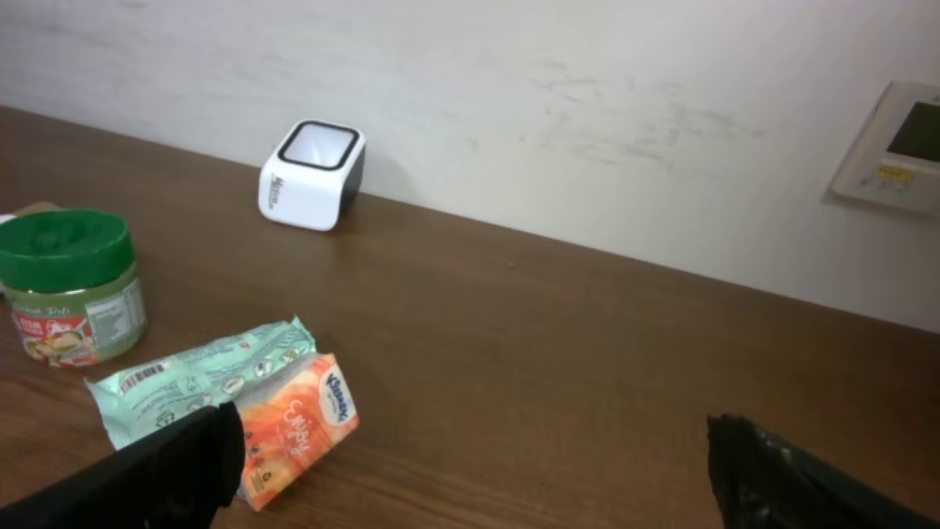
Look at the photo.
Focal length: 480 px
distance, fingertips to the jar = 0.295m.
